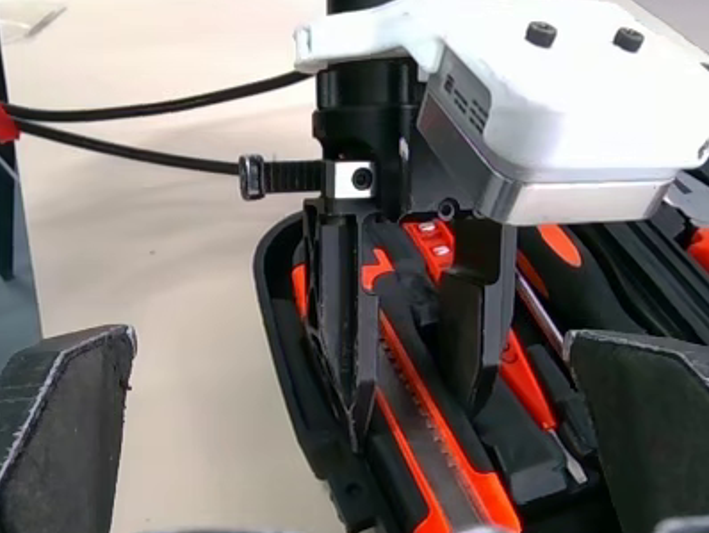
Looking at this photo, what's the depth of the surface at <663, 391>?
80mm
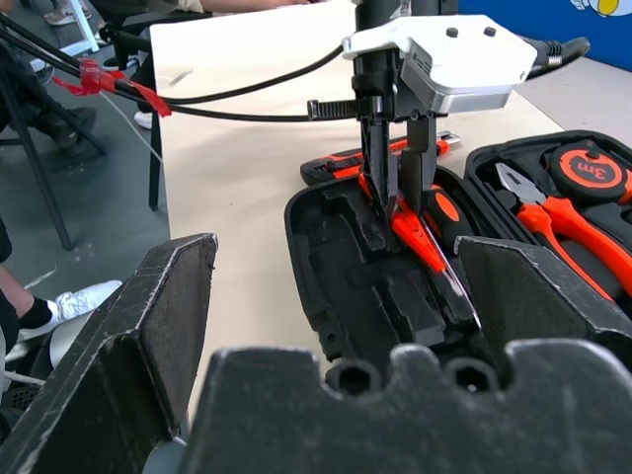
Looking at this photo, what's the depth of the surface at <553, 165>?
305mm
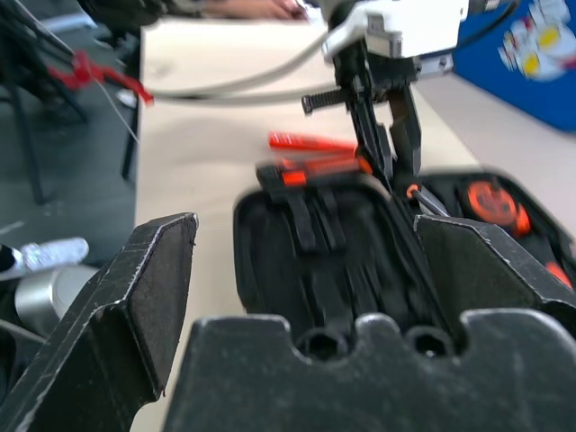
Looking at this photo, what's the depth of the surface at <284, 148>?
390mm
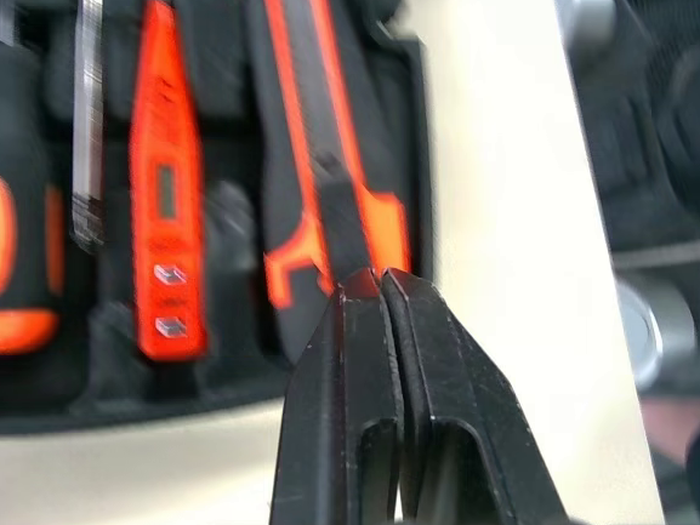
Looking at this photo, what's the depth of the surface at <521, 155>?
181mm
